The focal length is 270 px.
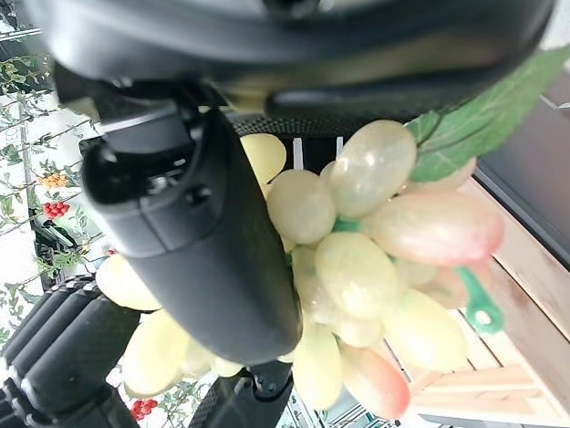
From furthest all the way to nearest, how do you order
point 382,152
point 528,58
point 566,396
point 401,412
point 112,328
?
point 566,396, point 112,328, point 401,412, point 382,152, point 528,58

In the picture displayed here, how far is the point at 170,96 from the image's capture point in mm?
51

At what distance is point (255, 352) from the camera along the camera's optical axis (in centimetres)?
8.1

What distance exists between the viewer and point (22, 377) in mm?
133

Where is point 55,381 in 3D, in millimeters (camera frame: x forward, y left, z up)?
(133, 114, -83)

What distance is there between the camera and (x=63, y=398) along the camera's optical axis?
0.445 feet

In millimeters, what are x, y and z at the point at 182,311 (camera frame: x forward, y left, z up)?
(68, 25, -24)

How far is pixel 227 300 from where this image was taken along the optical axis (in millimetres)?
67

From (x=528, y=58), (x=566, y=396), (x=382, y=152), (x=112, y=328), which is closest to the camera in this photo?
(x=528, y=58)

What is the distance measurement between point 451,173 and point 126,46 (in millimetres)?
100

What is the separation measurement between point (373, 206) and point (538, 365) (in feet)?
1.122

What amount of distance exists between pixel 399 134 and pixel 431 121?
0.016 m

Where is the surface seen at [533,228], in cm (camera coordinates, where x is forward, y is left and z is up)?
(36.0, -32.0, -1.9)

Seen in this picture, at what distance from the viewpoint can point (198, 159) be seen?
5.3 cm

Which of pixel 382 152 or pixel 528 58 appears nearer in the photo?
pixel 528 58

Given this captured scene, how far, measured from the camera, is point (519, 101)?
8.9 centimetres

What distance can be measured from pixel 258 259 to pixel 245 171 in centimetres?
2.3

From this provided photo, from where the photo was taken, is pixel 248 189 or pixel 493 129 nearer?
pixel 248 189

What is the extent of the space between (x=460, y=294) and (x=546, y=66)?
7.8cm

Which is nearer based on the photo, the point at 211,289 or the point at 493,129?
the point at 211,289

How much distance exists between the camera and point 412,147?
0.267 feet

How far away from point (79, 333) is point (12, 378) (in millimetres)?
44

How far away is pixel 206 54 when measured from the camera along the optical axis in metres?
0.044
